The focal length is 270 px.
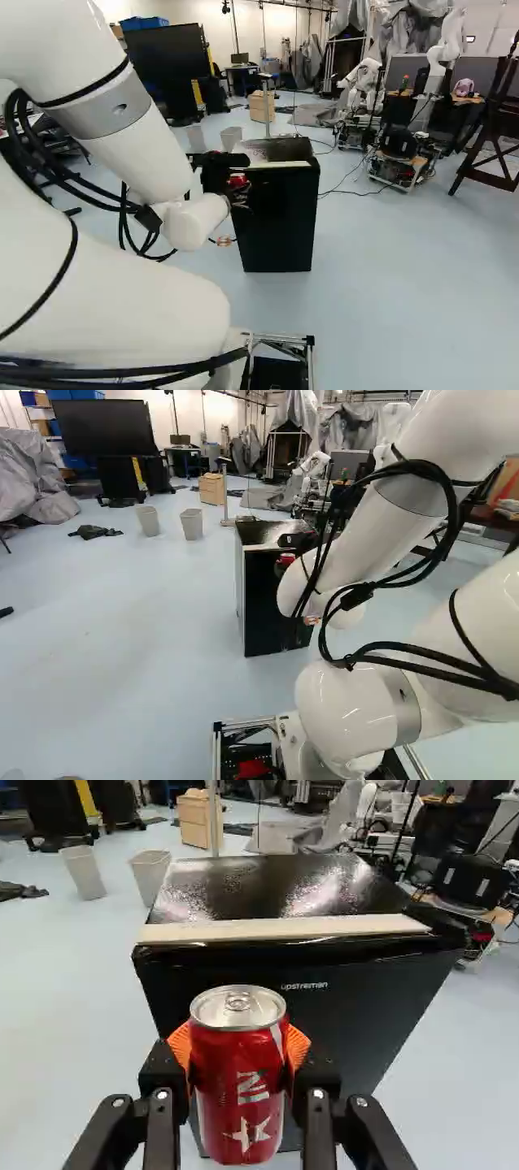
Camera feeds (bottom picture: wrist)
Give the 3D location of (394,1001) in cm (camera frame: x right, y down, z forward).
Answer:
(21.8, 4.3, 44.5)

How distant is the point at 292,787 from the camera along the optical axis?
627.2 centimetres

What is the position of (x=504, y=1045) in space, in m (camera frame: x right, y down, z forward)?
(1.101, 0.319, 1.245)

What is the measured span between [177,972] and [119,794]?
16.607 ft

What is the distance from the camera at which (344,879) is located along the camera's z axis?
0.567 m

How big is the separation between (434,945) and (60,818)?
4.688 metres

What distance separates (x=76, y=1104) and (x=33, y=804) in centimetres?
421.5

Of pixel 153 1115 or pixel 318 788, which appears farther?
pixel 318 788

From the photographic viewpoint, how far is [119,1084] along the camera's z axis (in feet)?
3.310

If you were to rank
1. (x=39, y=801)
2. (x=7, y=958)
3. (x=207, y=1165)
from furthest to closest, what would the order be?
(x=39, y=801) > (x=7, y=958) > (x=207, y=1165)

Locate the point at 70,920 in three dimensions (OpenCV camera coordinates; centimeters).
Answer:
(-150.5, -43.3, 203.7)

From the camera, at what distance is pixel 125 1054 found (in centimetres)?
111.9

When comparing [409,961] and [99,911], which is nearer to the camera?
[409,961]

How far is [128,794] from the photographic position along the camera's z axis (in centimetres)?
413.8

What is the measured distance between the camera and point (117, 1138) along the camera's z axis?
0.352 feet

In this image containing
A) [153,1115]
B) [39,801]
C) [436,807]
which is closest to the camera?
[153,1115]

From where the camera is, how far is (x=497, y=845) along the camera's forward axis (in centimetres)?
155.5

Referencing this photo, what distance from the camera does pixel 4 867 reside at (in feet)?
9.971

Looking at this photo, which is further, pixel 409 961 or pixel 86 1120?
pixel 86 1120

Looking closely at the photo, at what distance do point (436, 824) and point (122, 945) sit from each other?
2860 millimetres

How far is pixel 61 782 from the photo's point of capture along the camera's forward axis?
3.158 metres

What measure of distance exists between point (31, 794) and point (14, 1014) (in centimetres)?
353.6

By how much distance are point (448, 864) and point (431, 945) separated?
4.489 ft
